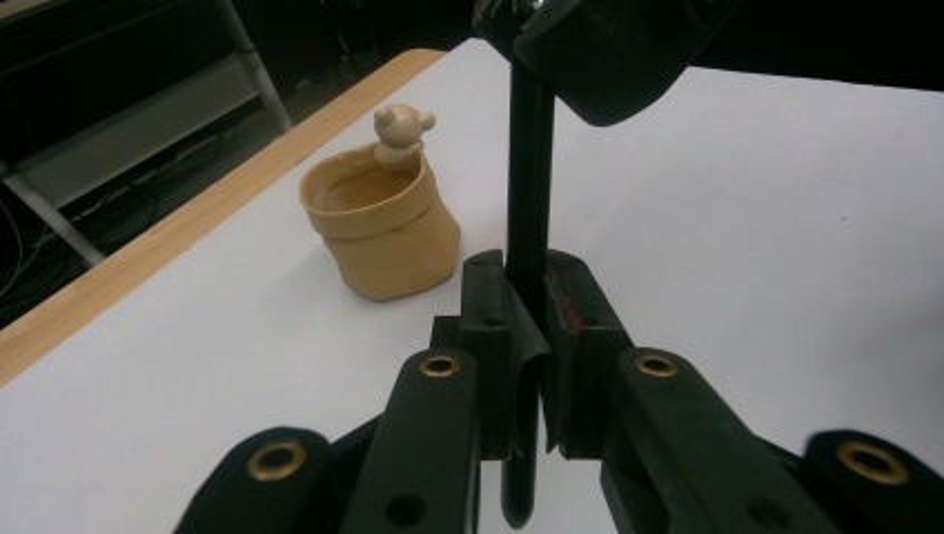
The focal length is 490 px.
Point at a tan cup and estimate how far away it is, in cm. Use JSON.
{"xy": [381, 219], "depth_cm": 26.3}
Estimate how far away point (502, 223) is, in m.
0.346
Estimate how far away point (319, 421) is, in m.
0.262
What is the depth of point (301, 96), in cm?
179.8
